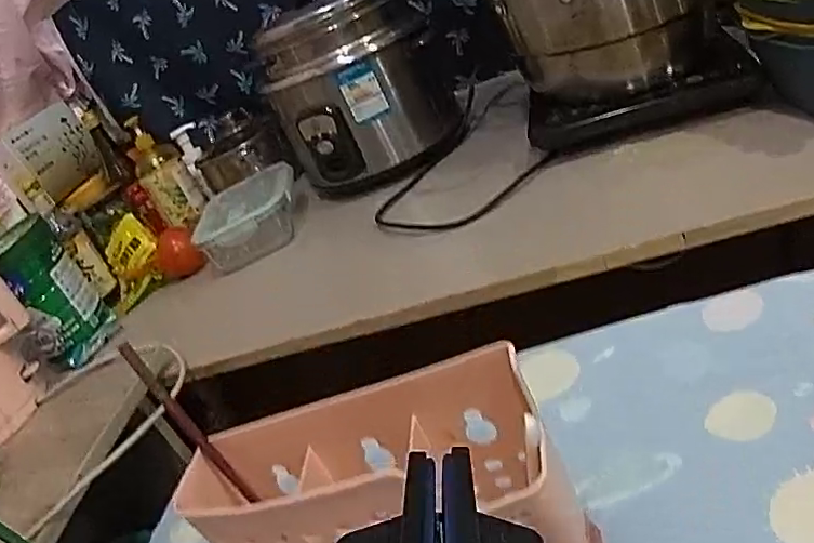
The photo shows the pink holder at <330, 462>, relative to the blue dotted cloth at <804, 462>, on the left.
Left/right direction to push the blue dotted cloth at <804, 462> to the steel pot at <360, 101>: left.
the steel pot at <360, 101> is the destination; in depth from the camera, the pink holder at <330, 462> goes farther
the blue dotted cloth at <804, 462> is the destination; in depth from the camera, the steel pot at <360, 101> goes closer
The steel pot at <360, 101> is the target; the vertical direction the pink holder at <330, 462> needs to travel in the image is up.
